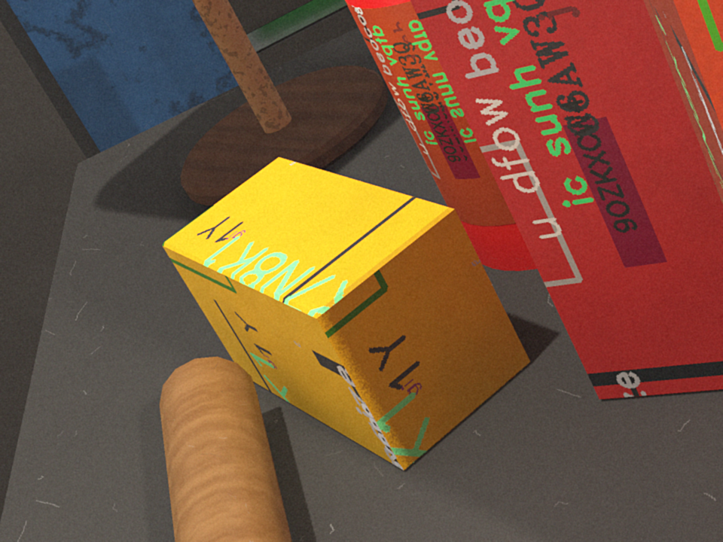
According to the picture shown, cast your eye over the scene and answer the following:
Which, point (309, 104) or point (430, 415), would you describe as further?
point (309, 104)

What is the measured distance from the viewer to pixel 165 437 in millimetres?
349

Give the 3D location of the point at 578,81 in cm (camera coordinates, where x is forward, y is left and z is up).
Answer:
(27.0, -4.0, 3.5)

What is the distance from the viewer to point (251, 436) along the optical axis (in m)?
0.334

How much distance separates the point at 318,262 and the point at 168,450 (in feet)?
0.192

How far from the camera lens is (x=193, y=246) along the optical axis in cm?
36.6

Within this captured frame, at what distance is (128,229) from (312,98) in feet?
0.270

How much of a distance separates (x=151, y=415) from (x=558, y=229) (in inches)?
6.16

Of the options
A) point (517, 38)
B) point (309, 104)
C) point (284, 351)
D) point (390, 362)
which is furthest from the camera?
point (309, 104)

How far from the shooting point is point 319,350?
32.2 centimetres

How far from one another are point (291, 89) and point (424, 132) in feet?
0.604

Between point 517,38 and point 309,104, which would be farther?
point 309,104

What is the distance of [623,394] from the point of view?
31.5cm

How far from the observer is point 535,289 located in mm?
369

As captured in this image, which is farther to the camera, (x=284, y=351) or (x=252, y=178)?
(x=252, y=178)

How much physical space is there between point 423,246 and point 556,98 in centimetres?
5.8

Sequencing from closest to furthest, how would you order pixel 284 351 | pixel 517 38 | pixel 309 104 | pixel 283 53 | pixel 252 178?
pixel 517 38 < pixel 284 351 < pixel 252 178 < pixel 309 104 < pixel 283 53

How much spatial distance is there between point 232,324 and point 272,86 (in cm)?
16.1

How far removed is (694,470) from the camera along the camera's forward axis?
288 millimetres

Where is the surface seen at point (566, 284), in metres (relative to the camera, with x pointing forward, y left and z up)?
(0.302, -0.043, -0.003)

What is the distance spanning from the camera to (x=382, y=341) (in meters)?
0.319

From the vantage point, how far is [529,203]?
0.292 meters

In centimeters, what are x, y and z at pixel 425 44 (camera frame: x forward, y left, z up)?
(34.6, -1.5, 5.4)
